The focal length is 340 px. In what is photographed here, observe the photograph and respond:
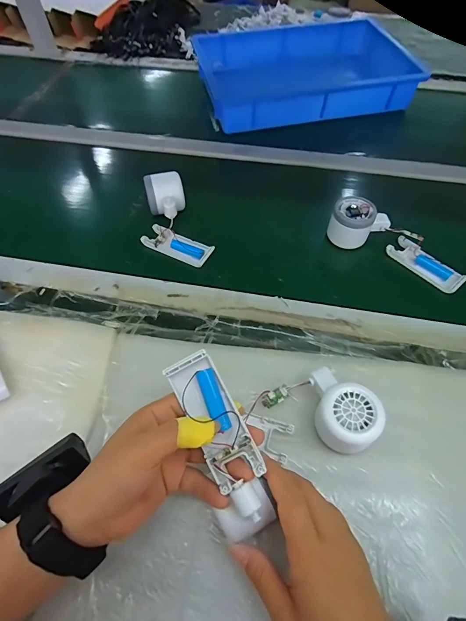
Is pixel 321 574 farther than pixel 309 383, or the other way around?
pixel 309 383

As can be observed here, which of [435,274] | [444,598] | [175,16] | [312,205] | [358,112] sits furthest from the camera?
[175,16]

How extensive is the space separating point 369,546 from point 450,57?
1.102 metres

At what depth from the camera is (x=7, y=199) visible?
90.0 cm

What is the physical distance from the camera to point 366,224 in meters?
0.471

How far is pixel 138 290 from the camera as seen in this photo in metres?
0.456

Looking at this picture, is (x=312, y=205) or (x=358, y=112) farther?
(x=358, y=112)

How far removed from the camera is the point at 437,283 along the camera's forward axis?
0.466m

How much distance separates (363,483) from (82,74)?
109.4cm

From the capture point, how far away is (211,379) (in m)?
0.267

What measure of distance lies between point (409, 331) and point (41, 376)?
1.423ft

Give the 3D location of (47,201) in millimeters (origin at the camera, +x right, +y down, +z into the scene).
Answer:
(-527, -310, 967)

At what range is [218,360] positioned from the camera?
39.8 centimetres

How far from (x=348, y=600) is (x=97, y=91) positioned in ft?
3.698

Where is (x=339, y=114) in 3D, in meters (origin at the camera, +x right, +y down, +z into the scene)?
(0.220, -0.403, 0.700)

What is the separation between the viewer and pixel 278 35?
780 mm

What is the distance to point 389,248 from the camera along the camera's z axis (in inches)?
19.28

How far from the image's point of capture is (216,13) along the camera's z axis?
3.323 ft

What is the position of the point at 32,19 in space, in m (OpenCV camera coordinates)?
(-0.485, -0.706, 0.824)

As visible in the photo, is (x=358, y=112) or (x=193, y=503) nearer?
(x=193, y=503)

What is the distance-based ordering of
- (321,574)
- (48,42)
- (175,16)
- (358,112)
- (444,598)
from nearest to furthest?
(321,574), (444,598), (358,112), (48,42), (175,16)

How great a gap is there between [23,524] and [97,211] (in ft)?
3.346

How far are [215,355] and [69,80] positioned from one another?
2.919 feet
